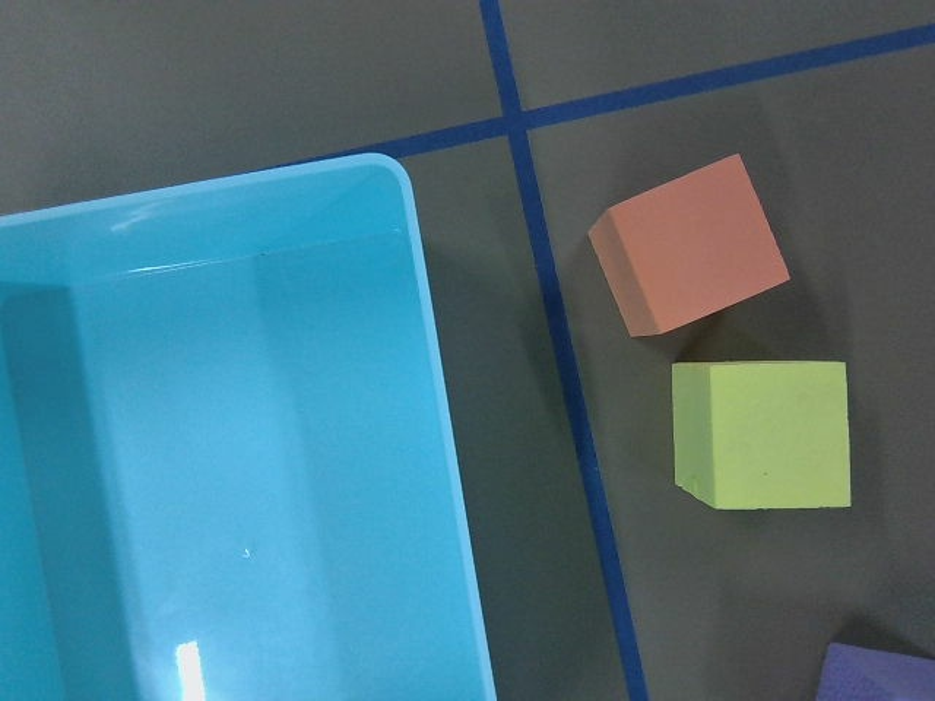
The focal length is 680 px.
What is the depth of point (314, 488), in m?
0.361
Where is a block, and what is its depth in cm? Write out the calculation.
Pixel: (687, 249)
Endpoints: (659, 185), (713, 312)
Apparent size = sqrt((713 - 659)^2 + (312 - 185)^2) = 138 px
Physical size ≈ 6.1 cm
Distance = focal length * physical size / apparent size = 680 * 6.1 / 138 = 30.1 cm
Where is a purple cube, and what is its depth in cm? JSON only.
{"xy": [858, 672], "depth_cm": 33.6}
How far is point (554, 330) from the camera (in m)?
0.360
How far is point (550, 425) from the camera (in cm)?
36.1
